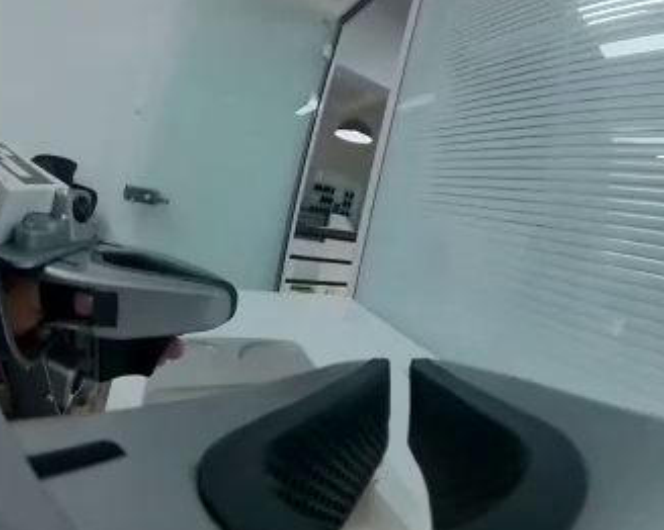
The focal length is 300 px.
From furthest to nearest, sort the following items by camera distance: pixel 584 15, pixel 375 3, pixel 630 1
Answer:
pixel 375 3 → pixel 584 15 → pixel 630 1

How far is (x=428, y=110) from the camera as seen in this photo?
756 millimetres

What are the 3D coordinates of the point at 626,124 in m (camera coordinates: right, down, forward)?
(0.455, -0.207, 0.306)

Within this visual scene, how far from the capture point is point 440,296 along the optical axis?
0.681 meters

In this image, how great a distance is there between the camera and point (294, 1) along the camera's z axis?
4.499 feet

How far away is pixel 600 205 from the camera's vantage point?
0.360 metres

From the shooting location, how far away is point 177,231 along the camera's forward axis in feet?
4.935

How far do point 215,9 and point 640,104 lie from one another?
1833mm

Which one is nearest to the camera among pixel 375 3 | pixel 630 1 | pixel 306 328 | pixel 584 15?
pixel 630 1

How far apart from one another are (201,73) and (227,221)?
2.511 feet

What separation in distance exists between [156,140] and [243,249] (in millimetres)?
703

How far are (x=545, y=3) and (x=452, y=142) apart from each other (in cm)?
40.3

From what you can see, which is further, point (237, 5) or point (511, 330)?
point (237, 5)

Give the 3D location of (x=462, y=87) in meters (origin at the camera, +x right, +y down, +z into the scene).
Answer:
(0.321, -0.446, 0.640)

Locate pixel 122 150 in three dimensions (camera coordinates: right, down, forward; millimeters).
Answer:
(-1029, -502, 1311)

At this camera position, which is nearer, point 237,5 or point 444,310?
point 444,310

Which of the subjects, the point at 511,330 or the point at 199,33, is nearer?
the point at 511,330

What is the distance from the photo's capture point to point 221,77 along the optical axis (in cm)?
137.5

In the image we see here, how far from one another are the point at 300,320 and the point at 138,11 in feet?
5.492

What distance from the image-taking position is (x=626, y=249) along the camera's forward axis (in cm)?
32.3

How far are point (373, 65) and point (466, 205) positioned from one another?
1.653 metres

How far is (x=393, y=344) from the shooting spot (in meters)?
0.735

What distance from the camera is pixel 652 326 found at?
0.936 feet
